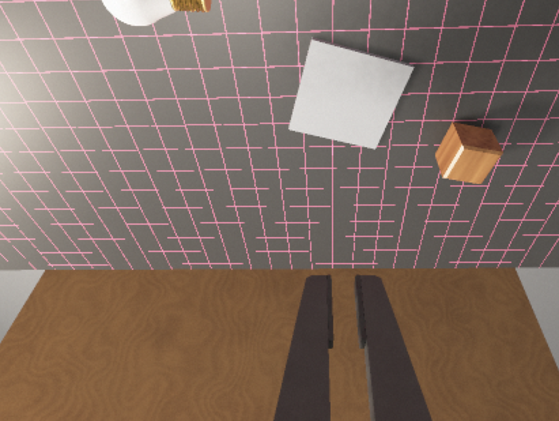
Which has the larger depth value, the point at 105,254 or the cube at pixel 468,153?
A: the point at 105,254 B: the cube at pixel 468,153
A: the point at 105,254
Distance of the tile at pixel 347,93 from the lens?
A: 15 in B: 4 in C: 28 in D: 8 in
D: 8 in
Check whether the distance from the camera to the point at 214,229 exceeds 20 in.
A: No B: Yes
A: No
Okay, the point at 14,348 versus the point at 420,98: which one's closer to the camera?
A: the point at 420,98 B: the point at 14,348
A: the point at 420,98
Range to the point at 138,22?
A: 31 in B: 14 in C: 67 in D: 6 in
D: 6 in
